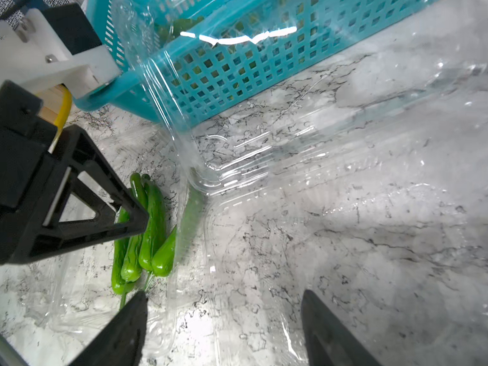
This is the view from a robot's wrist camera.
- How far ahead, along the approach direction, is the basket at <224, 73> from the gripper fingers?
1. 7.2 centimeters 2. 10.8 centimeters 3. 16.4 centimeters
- 3
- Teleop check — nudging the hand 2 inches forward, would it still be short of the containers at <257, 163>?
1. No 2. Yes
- 2
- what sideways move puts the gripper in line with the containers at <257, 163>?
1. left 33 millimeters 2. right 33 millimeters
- 2
